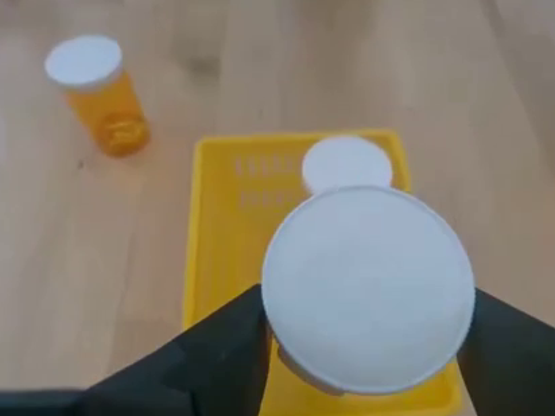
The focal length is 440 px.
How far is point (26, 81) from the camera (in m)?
0.339
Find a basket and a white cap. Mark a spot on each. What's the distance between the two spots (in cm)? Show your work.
Basket: at (245, 185), depth ~ 26.2 cm
White cap: at (368, 284), depth ~ 9.7 cm
Gap across the image ~ 6.9 cm
Depth gap = 26.2 - 9.7 = 16.5 cm
Distance = sqrt(gap across the image**2 + depth gap**2) = sqrt(6.9**2 + 16.5**2) = 17.9 cm
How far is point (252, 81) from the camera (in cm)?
34.5
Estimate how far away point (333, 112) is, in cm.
33.0
